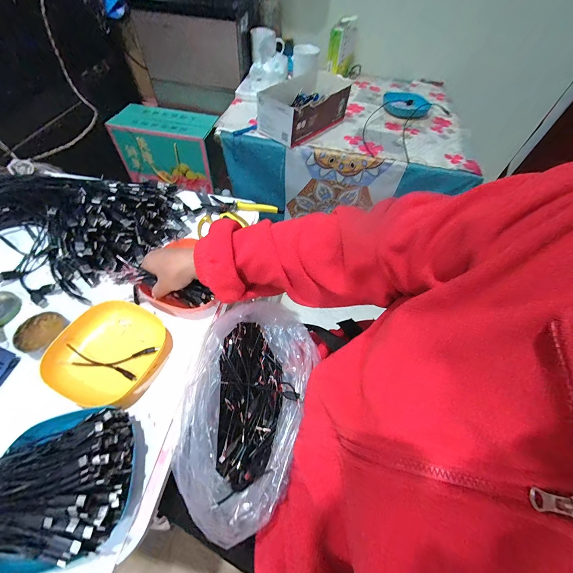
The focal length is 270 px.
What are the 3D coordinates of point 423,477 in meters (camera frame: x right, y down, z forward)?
(0.100, 0.140, 0.195)

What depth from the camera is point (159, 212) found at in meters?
0.530

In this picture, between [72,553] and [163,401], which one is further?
[163,401]

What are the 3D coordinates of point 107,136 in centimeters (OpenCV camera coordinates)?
(-58.1, -48.5, 86.3)

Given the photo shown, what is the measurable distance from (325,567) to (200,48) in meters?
1.187

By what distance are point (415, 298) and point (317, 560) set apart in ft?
0.994

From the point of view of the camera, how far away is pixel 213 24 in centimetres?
74.1

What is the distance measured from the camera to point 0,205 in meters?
0.501

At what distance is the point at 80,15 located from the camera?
2.339ft

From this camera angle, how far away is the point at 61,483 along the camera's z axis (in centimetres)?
24.5

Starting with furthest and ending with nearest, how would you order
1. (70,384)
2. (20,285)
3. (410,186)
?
(410,186) > (20,285) > (70,384)

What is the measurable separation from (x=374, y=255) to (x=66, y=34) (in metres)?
1.019

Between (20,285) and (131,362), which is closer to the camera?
(131,362)

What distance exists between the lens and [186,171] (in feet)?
3.039

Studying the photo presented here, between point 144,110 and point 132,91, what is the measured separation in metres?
0.068

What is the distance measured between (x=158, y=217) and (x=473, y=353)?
54.7 cm

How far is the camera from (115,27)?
0.779m

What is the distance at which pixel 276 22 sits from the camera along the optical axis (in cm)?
88.1

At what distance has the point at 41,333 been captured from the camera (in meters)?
0.387

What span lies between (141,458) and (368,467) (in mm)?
266

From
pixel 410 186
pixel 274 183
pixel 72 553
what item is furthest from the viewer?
pixel 274 183

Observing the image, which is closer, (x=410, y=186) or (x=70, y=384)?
(x=70, y=384)

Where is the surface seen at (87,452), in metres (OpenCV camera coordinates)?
(-0.191, 0.159, 0.255)
